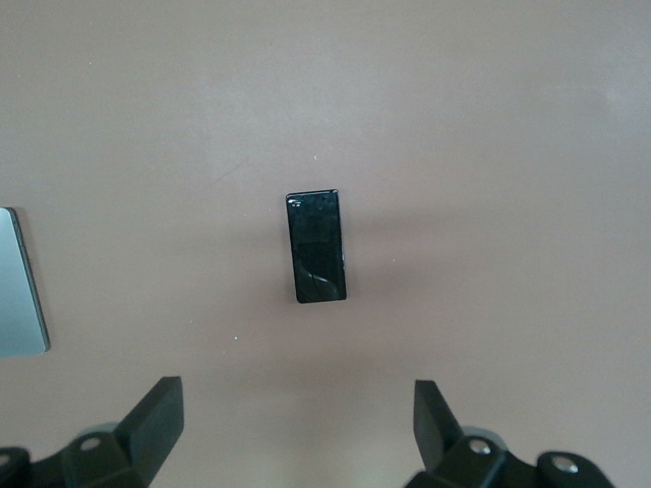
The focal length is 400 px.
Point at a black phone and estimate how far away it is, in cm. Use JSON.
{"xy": [312, 210], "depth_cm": 53.8}
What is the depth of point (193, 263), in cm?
55.5
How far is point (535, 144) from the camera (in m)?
0.539
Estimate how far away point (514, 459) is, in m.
0.105
